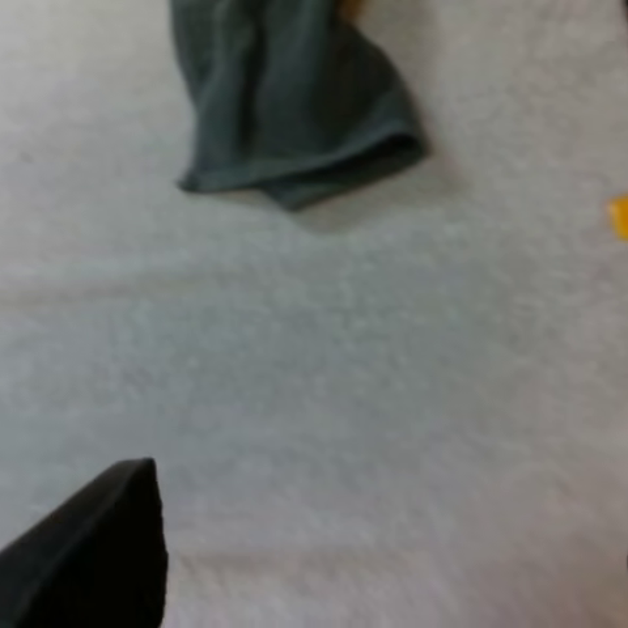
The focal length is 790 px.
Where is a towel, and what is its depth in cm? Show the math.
Location: (302, 107)
Endpoints: (194, 104), (411, 104)
Span in the image = 411 − 194 = 217 px
Real span ≈ 13.9 cm
Distance = focal length × real span ÷ span in the image = 790 × 13.9 ÷ 217 = 50.6 cm
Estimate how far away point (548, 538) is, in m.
0.374
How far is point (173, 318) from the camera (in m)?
0.455
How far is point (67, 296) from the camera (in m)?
0.470
